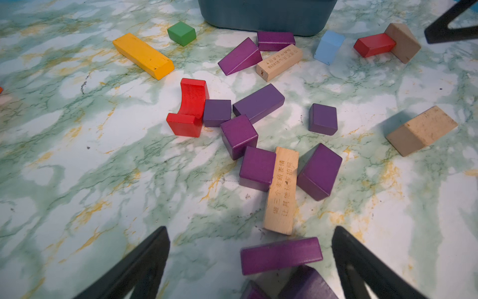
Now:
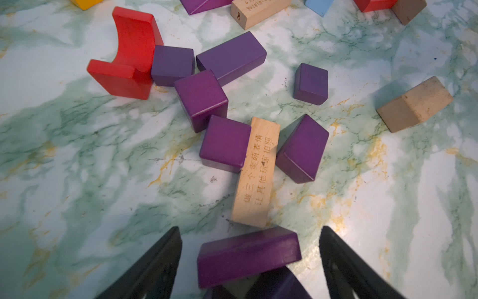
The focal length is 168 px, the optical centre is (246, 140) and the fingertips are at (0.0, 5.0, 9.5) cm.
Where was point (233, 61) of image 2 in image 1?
[259, 106]
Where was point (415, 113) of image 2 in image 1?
[418, 138]
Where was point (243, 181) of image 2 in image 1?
[271, 196]
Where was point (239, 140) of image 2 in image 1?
[268, 164]
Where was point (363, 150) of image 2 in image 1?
[376, 172]
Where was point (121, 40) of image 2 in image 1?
[183, 98]
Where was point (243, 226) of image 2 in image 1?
[273, 235]
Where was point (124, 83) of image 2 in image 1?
[187, 126]
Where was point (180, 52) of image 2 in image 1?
[222, 103]
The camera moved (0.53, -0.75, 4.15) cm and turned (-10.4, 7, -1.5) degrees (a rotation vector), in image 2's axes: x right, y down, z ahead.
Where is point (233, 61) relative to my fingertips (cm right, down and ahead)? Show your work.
Same point in image 1: (259, 106)
Lens distortion: small, but non-square pixels can throw off triangulation
Depth by eye ~ 15.2 cm
Right of the camera ~ -1.3 cm
Down from the camera ~ -6.6 cm
Offset = (right, down, depth) - fingertips = (-1.3, -6.6, 15.2) - (0.0, 5.0, 9.5) = (-1.3, -11.6, 5.7) cm
Between the fingers? no
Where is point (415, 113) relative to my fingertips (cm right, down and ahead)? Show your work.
Same point in image 1: (418, 138)
Lens distortion: small
Corrected for the turn = (418, 138) rotated by (10.4, -7, 1.5) degrees = (383, 113)
Disparity in x = 383 - 415 = -32 px
Pixels from centre = 383 - 246 = 137 px
Depth = (focal length * move right - pixels from centre * move ahead) / disparity = (168 * 0.53 - 137 * 4.15) / (-32) = (89.04 - 568.55) / (-32) = -479.51 / (-32) = 15.0 cm
Right of the camera ~ 15.1 cm
Down from the camera ~ -2.2 cm
Offset = (right, down, depth) - fingertips = (15.1, -2.2, 15.0) - (0.0, 5.0, 9.5) = (15.1, -7.2, 5.5) cm
Between the fingers? no
